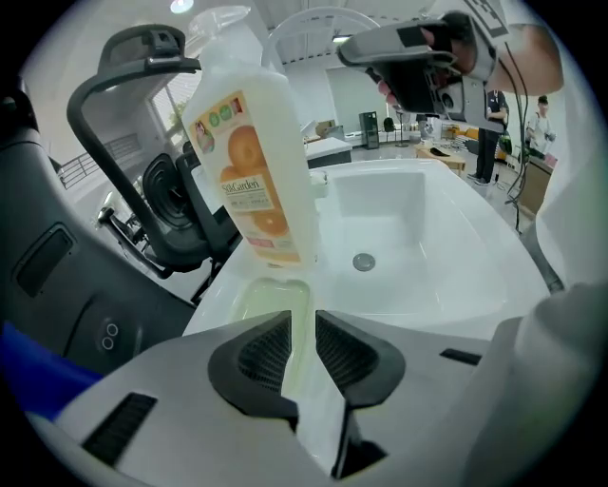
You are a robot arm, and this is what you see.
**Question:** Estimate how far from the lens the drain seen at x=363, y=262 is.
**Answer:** 343 millimetres.

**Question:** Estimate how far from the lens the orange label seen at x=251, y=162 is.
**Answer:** 102 millimetres.

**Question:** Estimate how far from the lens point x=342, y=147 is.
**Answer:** 739 millimetres.

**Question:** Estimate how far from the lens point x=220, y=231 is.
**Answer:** 457 millimetres.

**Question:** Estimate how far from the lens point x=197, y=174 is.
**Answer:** 366 millimetres.

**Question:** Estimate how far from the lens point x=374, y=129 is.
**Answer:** 3003 millimetres.

